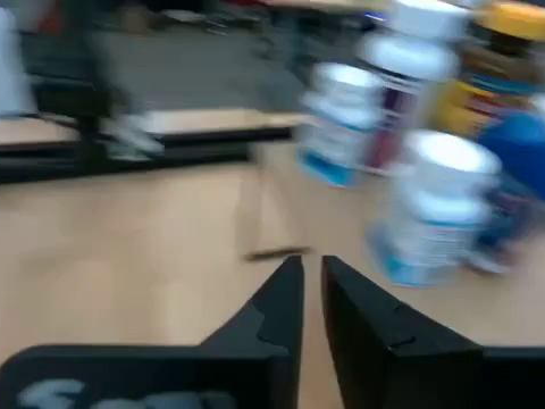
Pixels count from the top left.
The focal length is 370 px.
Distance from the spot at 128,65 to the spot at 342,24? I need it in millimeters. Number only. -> 2087
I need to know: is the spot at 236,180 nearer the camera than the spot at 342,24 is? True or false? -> true
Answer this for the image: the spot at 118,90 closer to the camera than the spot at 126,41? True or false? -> true
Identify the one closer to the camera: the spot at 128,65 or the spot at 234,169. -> spot at 234,169
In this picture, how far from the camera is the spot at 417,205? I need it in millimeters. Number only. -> 199
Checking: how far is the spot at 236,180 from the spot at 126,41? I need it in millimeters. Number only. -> 3492
